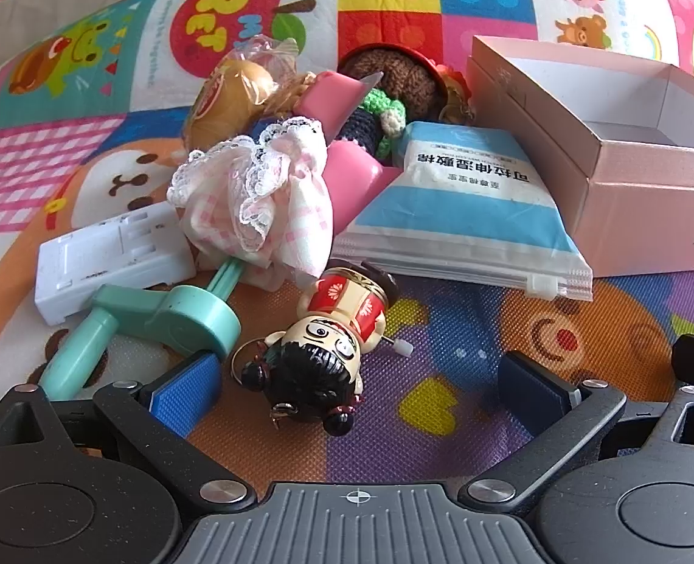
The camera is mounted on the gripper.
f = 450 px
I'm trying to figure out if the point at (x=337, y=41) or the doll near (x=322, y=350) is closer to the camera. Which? the doll near (x=322, y=350)
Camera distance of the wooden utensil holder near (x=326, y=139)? wooden utensil holder not visible
